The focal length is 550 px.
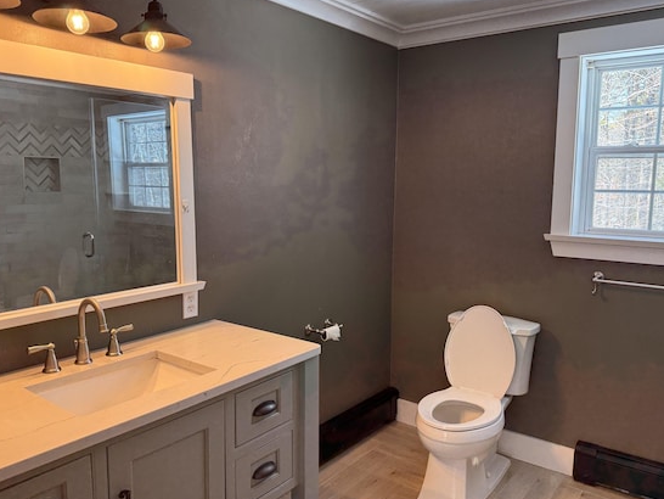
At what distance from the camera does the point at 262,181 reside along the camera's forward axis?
247 cm

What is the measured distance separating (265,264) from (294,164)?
0.50 metres

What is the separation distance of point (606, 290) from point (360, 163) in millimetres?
1384

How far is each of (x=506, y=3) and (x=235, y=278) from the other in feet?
6.08

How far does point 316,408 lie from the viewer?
203cm

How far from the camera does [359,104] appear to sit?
117 inches

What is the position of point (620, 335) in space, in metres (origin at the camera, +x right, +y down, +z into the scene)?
(1.38, 0.41, 2.69)

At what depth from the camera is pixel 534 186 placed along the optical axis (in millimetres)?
2850

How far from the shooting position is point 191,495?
160 cm

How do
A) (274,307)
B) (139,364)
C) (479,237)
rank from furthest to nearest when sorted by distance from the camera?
(479,237) → (274,307) → (139,364)

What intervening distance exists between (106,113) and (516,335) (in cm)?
212

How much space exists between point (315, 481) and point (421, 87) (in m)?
2.18

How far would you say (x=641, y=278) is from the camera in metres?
2.61

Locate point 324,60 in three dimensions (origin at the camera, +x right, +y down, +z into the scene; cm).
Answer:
(-4, -93, 272)

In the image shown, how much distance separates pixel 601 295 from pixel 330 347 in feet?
4.50

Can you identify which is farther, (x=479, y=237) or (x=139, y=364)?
(x=479, y=237)

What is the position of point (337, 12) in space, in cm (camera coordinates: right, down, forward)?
(3, -116, 272)

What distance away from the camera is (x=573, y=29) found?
2.67m

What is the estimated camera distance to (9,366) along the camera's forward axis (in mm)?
1701

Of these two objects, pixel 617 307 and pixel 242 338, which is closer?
pixel 242 338

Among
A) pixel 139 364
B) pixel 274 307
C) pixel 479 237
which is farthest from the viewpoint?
pixel 479 237

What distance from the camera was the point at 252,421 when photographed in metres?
1.78

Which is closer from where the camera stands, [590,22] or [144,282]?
[144,282]
